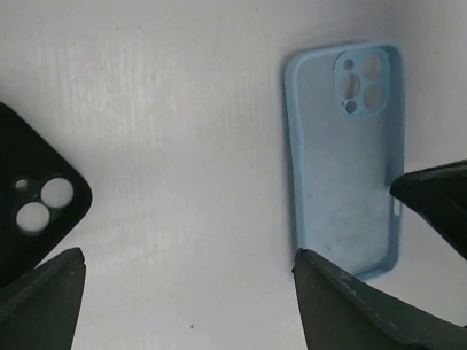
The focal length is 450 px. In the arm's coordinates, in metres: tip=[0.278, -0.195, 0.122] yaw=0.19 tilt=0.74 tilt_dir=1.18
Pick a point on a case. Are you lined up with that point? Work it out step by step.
Case: at (345, 154)
Where the gripper would land if lowered straight down: (99, 187)
Error right in the image ≈ 0.172 m
Error up in the image ≈ 0.007 m
Image right, in the arm's axes = (cos(yaw), sin(yaw)) = (cos(0.19), sin(0.19)) = (0.982, 0.189)
Image up, in the arm's axes = (-sin(yaw), cos(yaw)) = (-0.189, 0.982)
Move = error right × image right + error up × image up = 0.172 × (0.982, 0.189) + 0.007 × (-0.189, 0.982) = (0.168, 0.039) m
Goal = tip + move = (0.278, -0.195) + (0.168, 0.039) = (0.446, -0.156) m
Distance to move = √(0.168² + 0.039²) = 0.172 m
Lined up (within 0.02 m)? 0.172 ≥ 0.02, so no
